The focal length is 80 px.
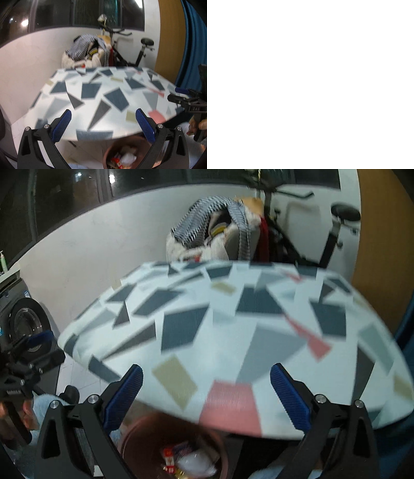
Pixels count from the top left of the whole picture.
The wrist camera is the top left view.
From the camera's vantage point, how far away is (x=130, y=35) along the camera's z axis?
3.907 feet

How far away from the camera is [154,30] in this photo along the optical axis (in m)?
0.876

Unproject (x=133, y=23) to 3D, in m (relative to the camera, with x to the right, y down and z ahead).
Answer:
(0.589, -1.199, 1.101)

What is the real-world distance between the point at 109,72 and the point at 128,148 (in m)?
0.570

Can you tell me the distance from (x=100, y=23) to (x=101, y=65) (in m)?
1.343

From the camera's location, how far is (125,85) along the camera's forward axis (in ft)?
1.482

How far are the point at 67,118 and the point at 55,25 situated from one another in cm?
140.9

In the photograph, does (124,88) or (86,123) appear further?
(124,88)

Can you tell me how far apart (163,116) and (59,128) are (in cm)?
37.1

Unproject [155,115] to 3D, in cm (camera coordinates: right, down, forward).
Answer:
(22.0, 12.1, 26.3)

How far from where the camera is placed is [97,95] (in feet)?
1.230

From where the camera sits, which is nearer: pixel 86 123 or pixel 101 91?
pixel 86 123

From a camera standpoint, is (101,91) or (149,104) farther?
(101,91)

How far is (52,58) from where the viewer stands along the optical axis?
90.2 centimetres

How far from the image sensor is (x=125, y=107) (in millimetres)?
315

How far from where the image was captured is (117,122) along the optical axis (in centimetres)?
25.1

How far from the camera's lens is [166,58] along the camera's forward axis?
58.4cm
